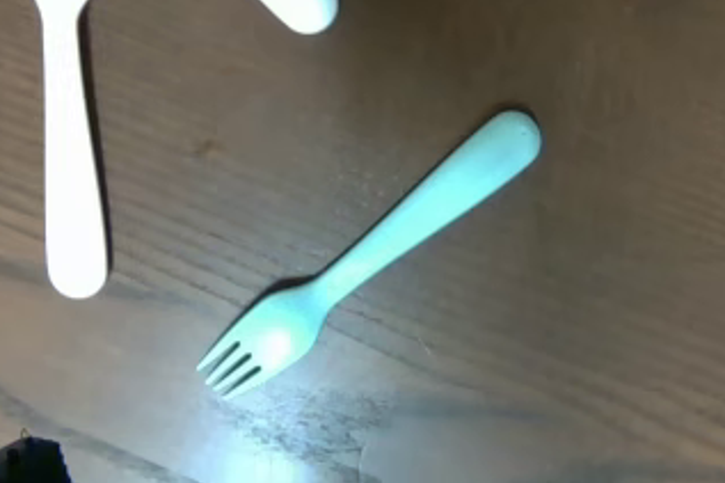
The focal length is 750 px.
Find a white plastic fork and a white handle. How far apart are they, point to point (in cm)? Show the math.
White plastic fork: at (271, 339), depth: about 27.8 cm
White handle: at (499, 149), depth: about 28.2 cm
Gap across the image: about 11.1 cm
Depth gap = 28.2 - 27.8 = 0.4 cm
Straight-line distance = sqrt(gap across the image^2 + depth gap^2) = sqrt(11.1^2 + 0.4^2) = 11.1 cm
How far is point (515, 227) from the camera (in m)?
0.289
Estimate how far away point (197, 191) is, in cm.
28.5
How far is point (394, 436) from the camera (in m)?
0.294
